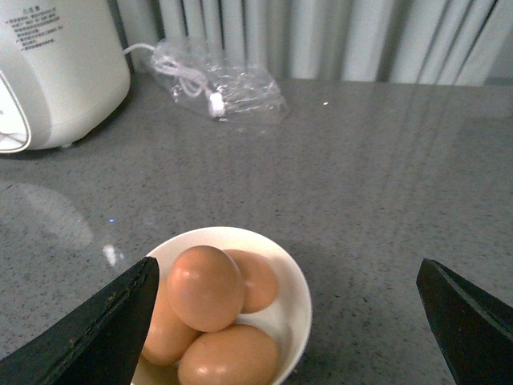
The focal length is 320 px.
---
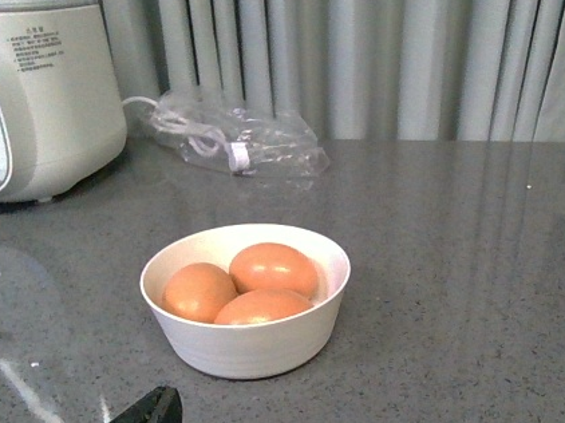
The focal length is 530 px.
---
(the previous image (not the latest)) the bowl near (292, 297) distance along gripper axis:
0.071 m.
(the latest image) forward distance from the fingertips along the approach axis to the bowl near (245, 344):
0.141 m.
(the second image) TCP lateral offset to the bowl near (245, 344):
0.058 m left.
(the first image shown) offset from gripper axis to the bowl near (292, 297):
0.015 m right, then 0.092 m down.
